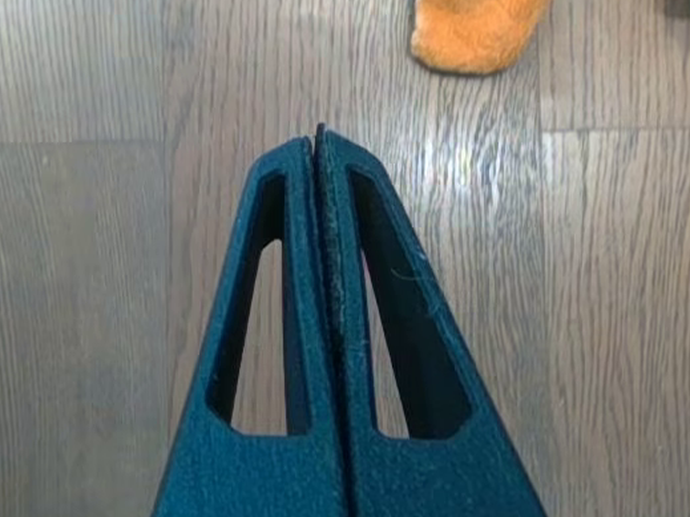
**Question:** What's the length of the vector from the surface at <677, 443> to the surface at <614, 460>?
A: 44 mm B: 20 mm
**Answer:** A

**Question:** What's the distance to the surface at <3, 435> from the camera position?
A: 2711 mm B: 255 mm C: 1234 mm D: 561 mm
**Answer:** D

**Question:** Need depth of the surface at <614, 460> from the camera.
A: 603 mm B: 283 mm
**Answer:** A

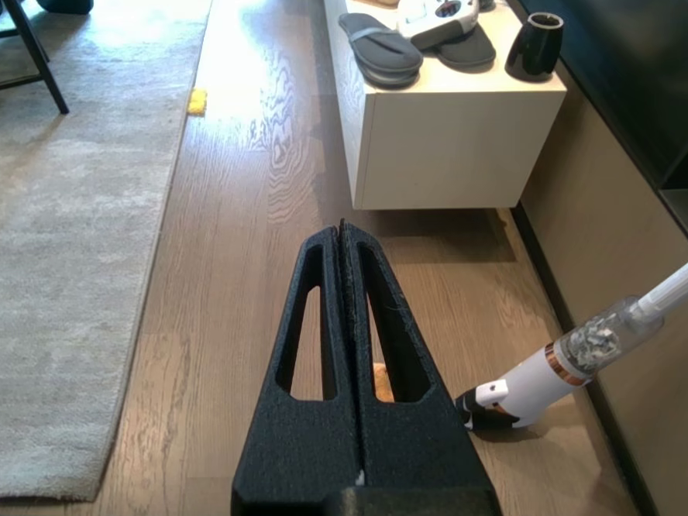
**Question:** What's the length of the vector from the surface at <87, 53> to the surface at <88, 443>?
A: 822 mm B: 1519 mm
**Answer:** B

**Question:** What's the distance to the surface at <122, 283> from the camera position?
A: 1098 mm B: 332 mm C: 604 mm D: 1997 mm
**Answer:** A

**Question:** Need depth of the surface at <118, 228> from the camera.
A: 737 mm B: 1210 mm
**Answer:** B

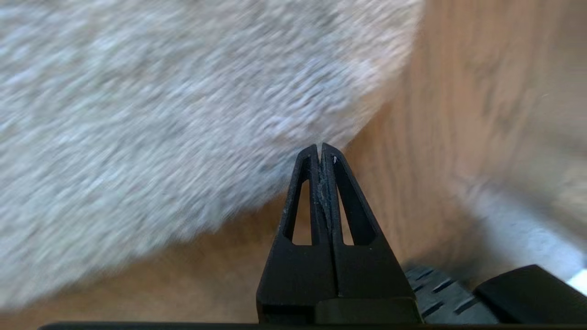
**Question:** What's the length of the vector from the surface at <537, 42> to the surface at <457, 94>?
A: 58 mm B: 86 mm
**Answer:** B

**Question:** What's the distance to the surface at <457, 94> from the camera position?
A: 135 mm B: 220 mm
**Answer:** B

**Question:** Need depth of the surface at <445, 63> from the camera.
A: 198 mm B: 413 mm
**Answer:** A

